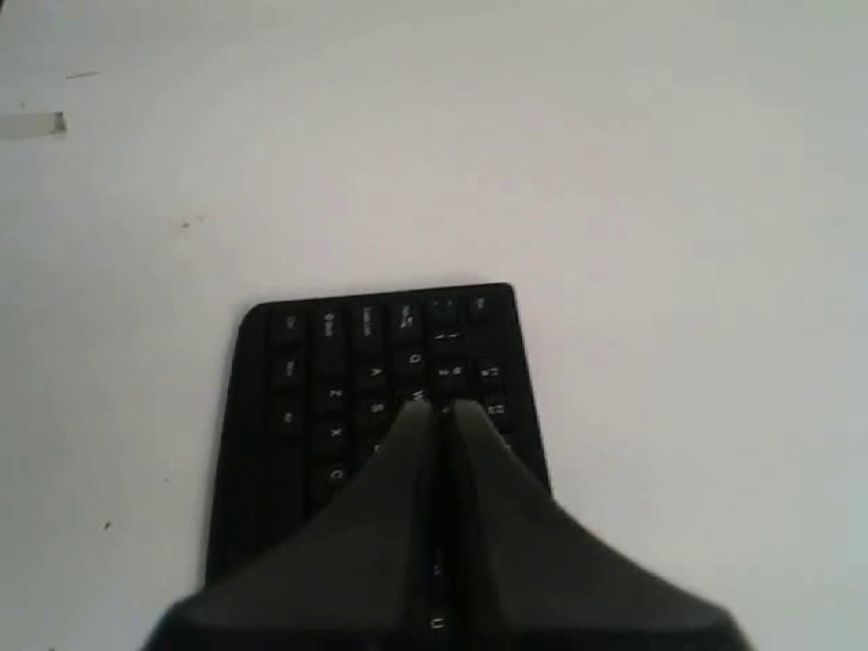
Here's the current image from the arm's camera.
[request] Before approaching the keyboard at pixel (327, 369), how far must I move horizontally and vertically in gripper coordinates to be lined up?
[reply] 4.9 cm to the left and 6.8 cm down
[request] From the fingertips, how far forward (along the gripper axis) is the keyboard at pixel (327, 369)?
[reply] ~18.3 cm
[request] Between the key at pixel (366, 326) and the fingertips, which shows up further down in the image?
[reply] the fingertips
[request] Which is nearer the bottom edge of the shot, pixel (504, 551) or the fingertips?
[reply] pixel (504, 551)
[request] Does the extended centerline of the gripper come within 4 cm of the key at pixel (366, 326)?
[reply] nope
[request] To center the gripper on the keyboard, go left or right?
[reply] left
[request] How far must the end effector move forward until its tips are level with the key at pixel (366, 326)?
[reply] ~20.2 cm
